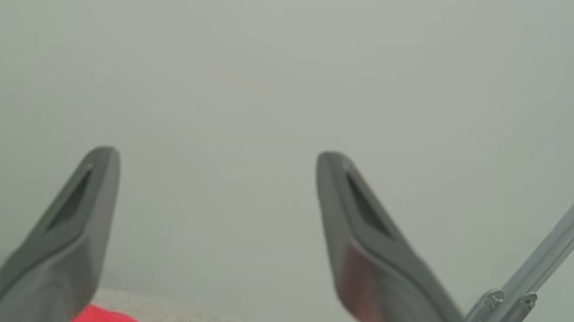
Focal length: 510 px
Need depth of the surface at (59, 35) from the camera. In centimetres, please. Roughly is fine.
49 cm.
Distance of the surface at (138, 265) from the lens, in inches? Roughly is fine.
27 in.
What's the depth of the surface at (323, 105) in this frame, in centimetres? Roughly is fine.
63 cm.
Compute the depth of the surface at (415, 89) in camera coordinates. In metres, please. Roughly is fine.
0.66 m.
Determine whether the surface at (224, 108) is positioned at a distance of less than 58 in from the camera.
Yes.
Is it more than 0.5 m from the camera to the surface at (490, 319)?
Yes.
